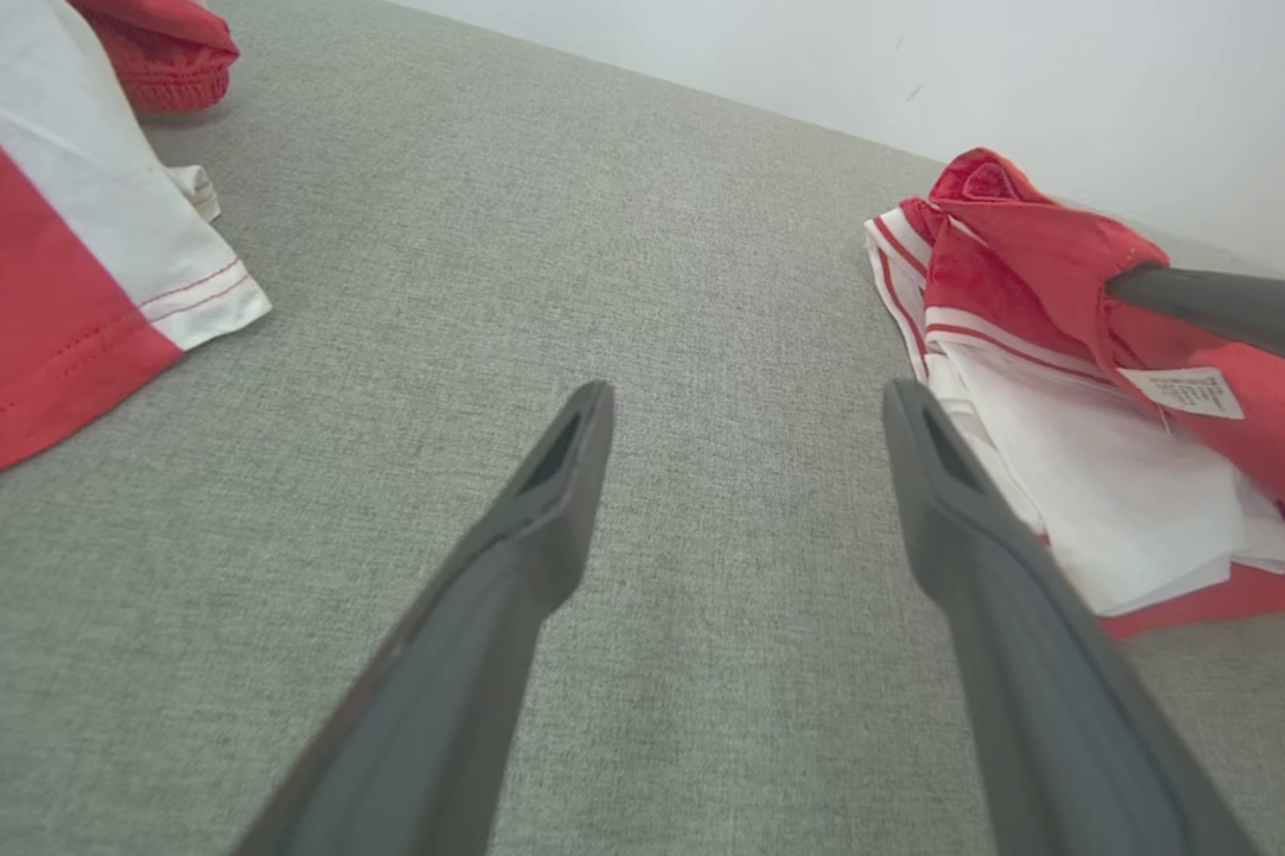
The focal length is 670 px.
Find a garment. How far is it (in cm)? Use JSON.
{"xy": [1168, 496], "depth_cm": 23.2}
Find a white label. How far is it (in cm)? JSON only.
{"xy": [1193, 391], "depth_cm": 22.0}
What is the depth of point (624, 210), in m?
0.290
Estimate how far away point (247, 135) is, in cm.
25.8
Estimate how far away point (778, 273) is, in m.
0.292
